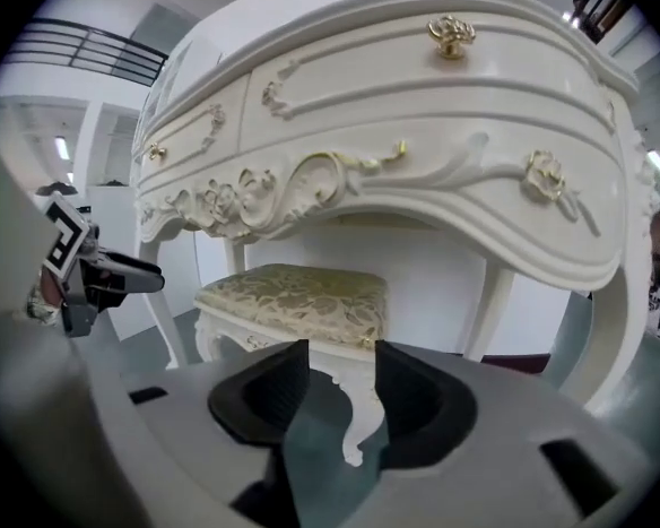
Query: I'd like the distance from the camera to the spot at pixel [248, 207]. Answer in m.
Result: 0.14
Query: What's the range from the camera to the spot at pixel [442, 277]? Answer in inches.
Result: 18
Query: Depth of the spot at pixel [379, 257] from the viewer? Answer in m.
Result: 0.52
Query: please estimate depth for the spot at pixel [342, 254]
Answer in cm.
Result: 57
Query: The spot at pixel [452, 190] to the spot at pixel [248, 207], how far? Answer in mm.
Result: 155
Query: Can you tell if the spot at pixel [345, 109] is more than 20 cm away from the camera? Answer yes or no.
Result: No.
